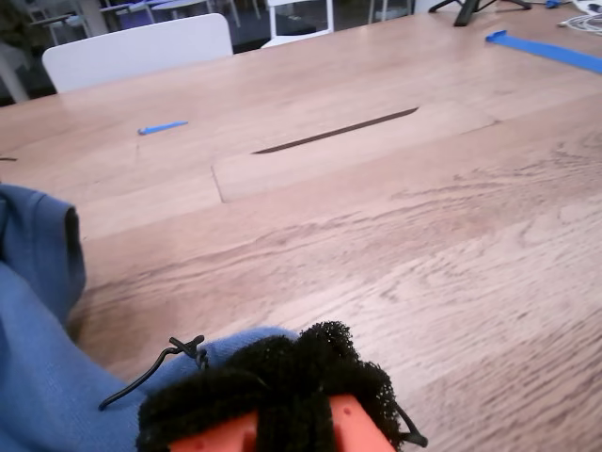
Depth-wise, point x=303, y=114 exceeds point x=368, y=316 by 0.250 metres.
